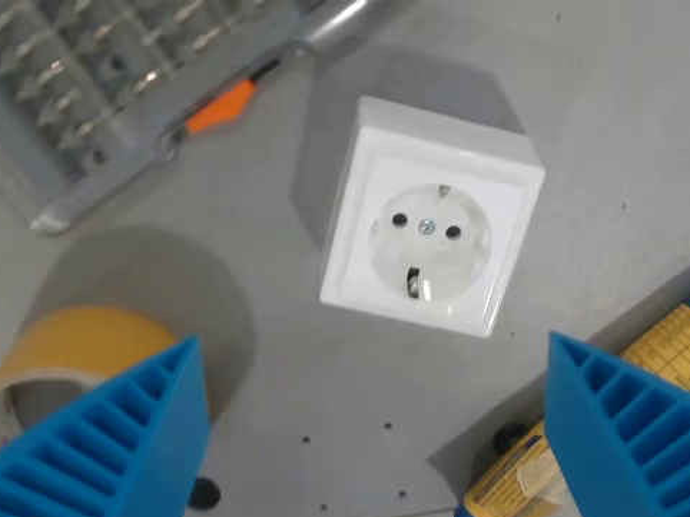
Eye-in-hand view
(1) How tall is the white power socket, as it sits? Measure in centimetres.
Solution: Approx. 5.0 cm.
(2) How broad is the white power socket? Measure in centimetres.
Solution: Approx. 6.2 cm.
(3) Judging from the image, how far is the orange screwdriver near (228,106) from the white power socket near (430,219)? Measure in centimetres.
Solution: Approx. 7.8 cm.
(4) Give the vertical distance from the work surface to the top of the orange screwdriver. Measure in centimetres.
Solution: Approx. 1.8 cm.
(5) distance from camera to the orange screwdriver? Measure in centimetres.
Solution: Approx. 29.1 cm.
